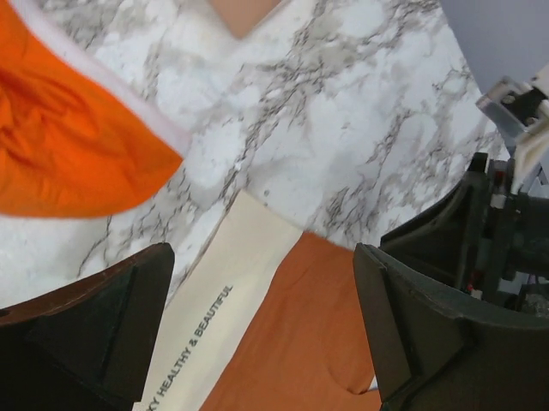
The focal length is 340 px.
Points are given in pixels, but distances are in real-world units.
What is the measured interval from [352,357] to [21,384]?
36.1 cm

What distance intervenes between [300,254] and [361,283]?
7.84 inches

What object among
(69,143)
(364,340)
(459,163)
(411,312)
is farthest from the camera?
(459,163)

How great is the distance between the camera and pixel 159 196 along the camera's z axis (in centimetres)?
26.7

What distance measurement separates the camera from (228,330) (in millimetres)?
299

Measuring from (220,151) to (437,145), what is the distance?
31.2 centimetres

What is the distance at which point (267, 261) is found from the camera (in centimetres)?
31.7

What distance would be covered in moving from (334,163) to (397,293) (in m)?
0.274

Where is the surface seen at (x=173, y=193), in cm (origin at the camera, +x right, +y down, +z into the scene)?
(-8.4, -1.3, 27.3)

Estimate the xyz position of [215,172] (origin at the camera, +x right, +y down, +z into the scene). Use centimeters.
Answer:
(-5.3, -3.2, 29.1)

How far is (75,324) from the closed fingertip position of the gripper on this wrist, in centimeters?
8.2

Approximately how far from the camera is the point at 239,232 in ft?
0.993

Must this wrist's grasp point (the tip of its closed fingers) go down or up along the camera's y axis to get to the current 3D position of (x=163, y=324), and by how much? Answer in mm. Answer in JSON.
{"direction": "down", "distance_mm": 74}

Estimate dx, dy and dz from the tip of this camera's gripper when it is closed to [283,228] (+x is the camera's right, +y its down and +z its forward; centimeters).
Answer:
(1.3, -0.1, 17.8)

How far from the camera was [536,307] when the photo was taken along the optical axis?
374 millimetres

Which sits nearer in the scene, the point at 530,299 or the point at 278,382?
the point at 278,382

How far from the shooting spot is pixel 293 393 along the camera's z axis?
0.331 meters

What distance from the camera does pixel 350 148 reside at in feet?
1.212

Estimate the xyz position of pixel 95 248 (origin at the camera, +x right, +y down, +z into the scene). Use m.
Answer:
(-0.133, 0.029, 0.244)

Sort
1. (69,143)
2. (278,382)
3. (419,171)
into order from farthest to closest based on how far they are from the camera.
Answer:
(419,171)
(278,382)
(69,143)

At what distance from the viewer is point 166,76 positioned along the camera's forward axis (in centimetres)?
26.9

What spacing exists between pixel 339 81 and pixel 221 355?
0.298m

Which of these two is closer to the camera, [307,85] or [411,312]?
[411,312]

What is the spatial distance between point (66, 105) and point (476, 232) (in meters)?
0.289

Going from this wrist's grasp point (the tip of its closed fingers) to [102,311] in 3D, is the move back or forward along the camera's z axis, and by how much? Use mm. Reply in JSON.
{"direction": "back", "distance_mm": 60}

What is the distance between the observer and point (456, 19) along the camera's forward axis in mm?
467

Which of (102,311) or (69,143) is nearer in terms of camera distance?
(102,311)
